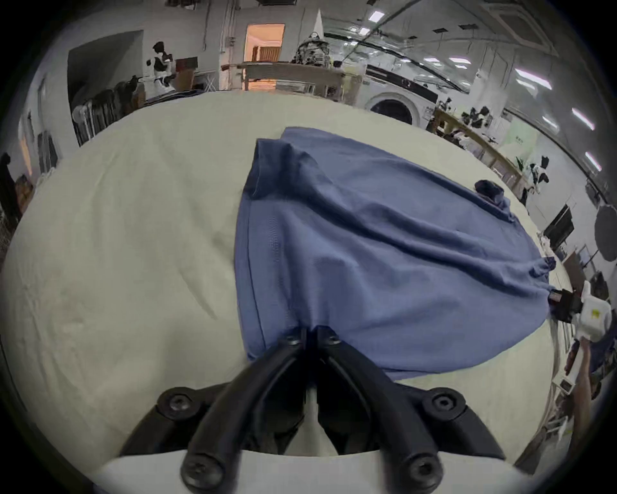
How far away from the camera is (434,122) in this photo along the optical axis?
1016 millimetres

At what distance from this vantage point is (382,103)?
970 millimetres

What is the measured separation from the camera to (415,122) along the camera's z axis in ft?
3.35
